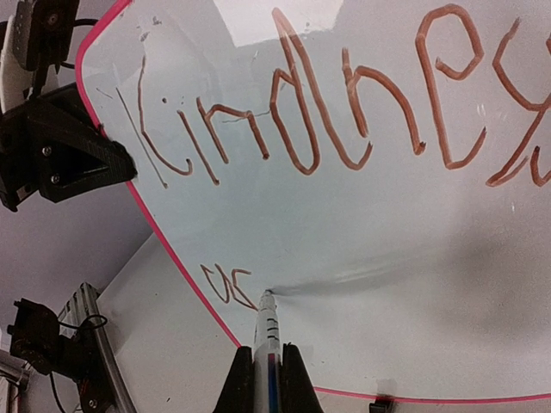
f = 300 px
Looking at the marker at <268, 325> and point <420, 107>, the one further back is the marker at <268, 325>.
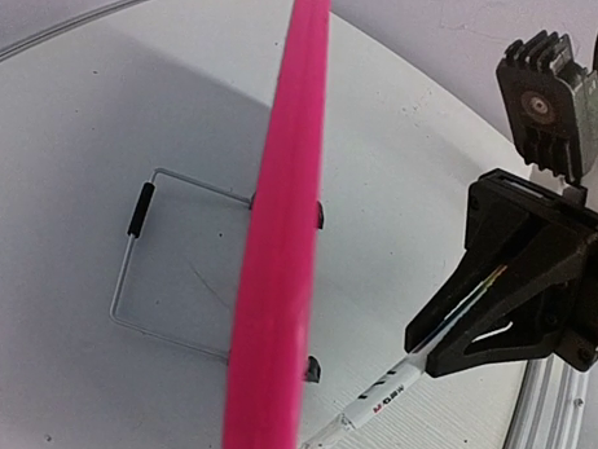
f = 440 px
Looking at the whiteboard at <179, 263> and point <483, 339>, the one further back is the whiteboard at <179, 263>.
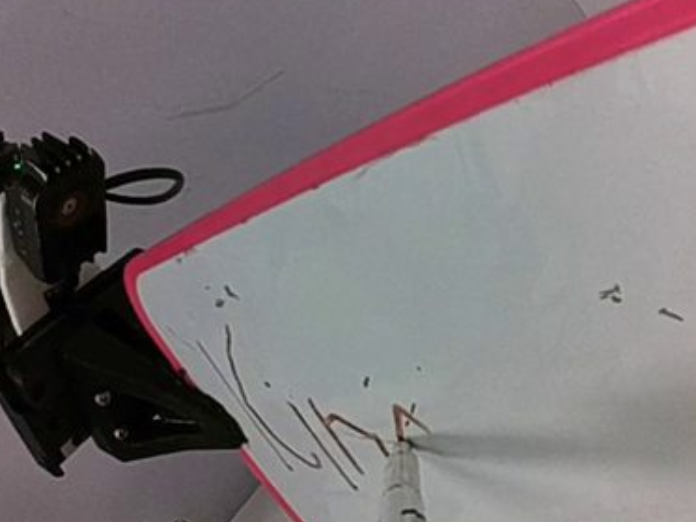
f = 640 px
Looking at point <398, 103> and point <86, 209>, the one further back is point <398, 103>.
